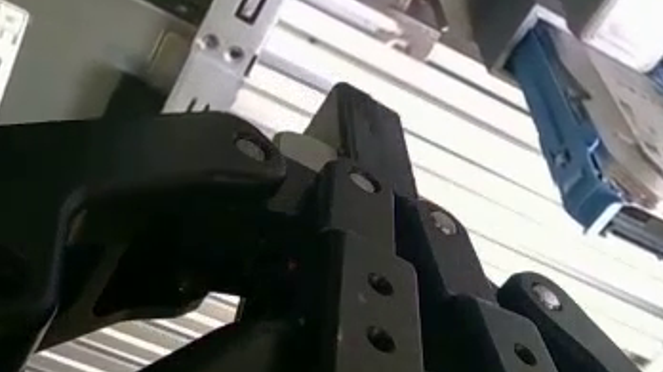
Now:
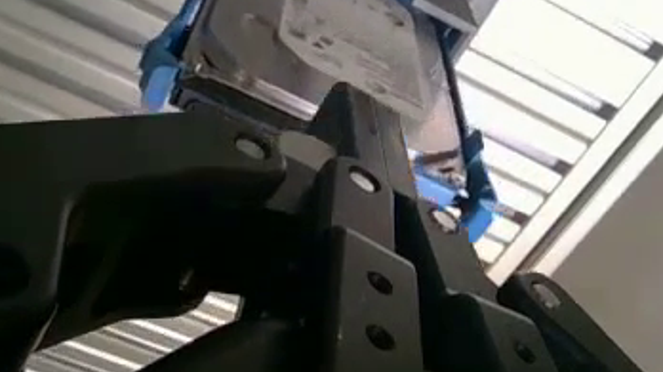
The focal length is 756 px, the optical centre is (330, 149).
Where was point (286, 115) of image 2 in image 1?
out of view
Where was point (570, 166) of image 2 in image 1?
out of view
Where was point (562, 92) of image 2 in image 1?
out of view
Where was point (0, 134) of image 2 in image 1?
on the gripper
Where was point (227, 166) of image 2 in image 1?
on the gripper
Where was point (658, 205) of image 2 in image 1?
out of view
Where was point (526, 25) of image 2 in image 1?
out of view
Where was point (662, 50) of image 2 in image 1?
out of view
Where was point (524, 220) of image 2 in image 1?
out of view
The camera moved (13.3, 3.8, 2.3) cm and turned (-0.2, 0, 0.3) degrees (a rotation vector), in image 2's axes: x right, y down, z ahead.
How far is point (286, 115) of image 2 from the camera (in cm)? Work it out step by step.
Same point in image 1: out of view, so can't triangulate
Estimated depth ≈ 22.5 cm
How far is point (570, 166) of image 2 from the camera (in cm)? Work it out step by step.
Same point in image 1: out of view, so can't triangulate
Estimated depth ≈ 42.0 cm
